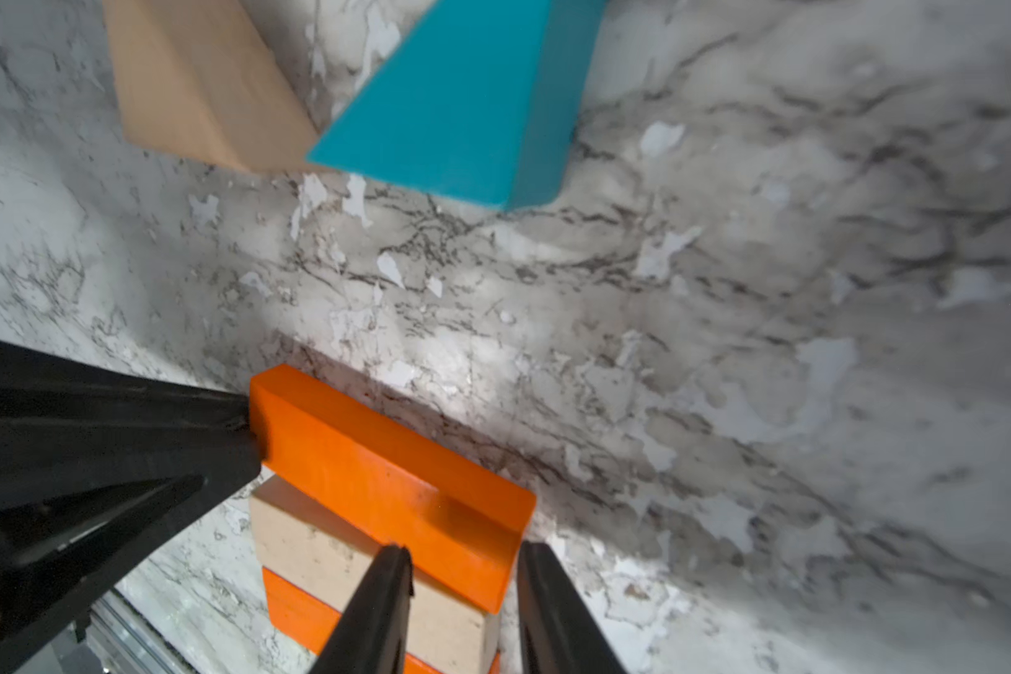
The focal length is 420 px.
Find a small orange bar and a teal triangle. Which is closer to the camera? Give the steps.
Small orange bar: pixel (410, 493), depth ≈ 10.4 cm
Teal triangle: pixel (455, 124), depth ≈ 6.1 cm
Comparison: 6.1 < 10.4
Closer: teal triangle
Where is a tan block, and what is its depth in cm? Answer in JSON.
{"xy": [310, 547], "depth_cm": 13.4}
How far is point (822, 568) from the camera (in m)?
0.08
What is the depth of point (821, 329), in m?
0.07
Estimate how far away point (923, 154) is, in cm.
6.0
